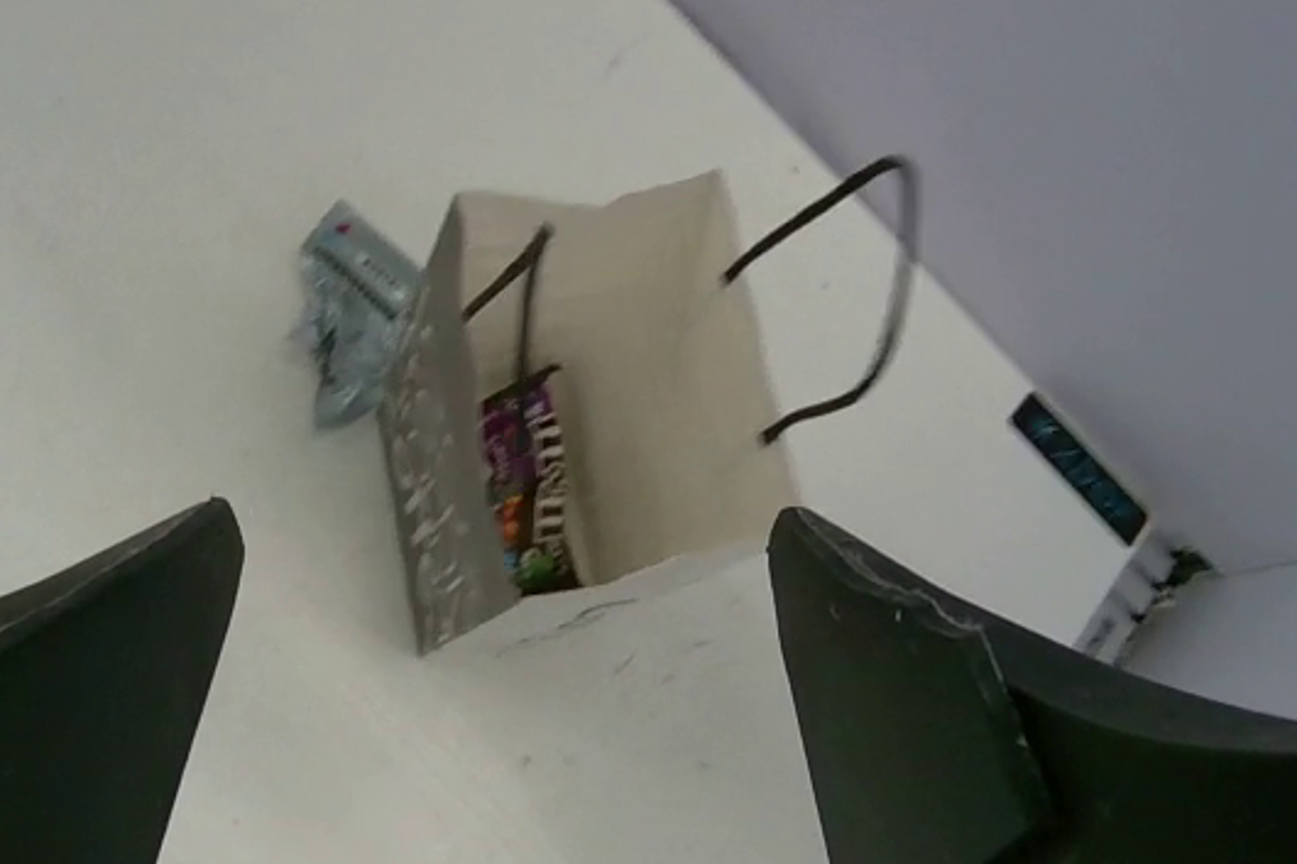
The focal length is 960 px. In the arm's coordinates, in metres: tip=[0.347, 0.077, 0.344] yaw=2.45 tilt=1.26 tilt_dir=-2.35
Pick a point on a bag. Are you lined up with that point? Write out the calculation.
Bag: pixel (644, 336)
Going straight down, the gripper lands at: (343, 695)
Error right in the image ≈ 0.102 m
Error up in the image ≈ 0.137 m
Image right, in the arm's axes = (cos(yaw), sin(yaw)) = (cos(2.45), sin(2.45)) = (-0.770, 0.638)
Image up, in the arm's axes = (-sin(yaw), cos(yaw)) = (-0.638, -0.770)
Move = error right * image right + error up * image up = 0.102 * (-0.770, 0.638) + 0.137 * (-0.638, -0.770) = (-0.166, -0.040) m
Goal = tip + move = (0.347, 0.077) + (-0.166, -0.040) = (0.181, 0.037) m
Distance to move = sqrt((-0.166)^2 + (-0.040)^2) = 0.171 m
Lined up (within 0.02 m)? 0.171 >= 0.02, so no
